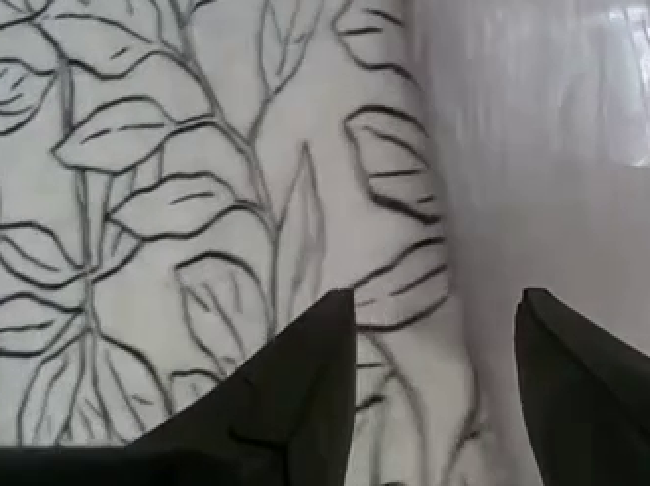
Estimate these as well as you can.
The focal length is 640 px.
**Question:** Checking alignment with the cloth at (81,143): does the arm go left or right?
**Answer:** Left

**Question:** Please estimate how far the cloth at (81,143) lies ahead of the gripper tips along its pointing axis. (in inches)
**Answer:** About 3.6in

